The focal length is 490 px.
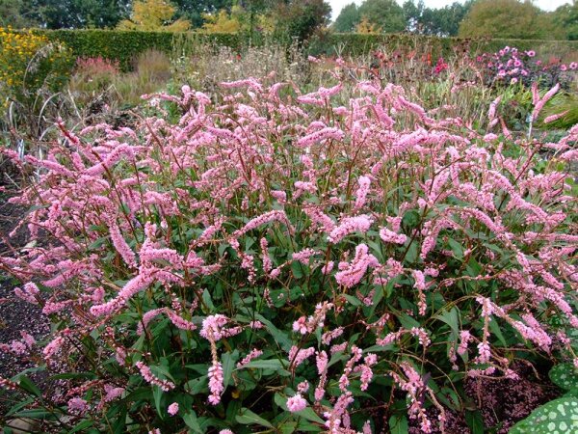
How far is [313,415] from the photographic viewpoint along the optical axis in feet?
4.49

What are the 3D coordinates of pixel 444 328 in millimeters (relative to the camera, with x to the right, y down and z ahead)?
(585, 418, 1850)

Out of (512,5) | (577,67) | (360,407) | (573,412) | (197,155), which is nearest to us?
(573,412)

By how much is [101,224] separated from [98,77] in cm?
1112

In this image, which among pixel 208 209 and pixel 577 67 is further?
pixel 577 67

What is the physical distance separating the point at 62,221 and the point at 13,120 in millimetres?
5364

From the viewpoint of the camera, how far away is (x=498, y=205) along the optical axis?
7.14 feet

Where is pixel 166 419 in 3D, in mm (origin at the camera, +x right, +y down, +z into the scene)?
(-432, 710, 1730)

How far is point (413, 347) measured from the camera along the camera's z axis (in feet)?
6.22

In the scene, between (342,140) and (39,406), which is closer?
(39,406)

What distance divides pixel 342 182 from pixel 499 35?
45.1m

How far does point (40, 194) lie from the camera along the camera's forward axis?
2129mm

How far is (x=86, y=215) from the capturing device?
2.11 m

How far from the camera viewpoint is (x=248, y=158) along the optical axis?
214cm

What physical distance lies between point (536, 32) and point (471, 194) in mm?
46015

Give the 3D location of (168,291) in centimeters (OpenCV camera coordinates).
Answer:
(-37, 23, 153)

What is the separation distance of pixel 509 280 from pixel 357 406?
729 millimetres

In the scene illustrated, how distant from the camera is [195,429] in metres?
1.41

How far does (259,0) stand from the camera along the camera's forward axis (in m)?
15.5

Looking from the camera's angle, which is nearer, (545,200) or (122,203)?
(122,203)

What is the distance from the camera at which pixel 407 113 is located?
388cm

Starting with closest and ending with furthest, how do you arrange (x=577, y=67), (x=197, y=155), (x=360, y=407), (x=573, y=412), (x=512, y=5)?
1. (x=573, y=412)
2. (x=360, y=407)
3. (x=197, y=155)
4. (x=577, y=67)
5. (x=512, y=5)

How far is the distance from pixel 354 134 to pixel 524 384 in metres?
1.43
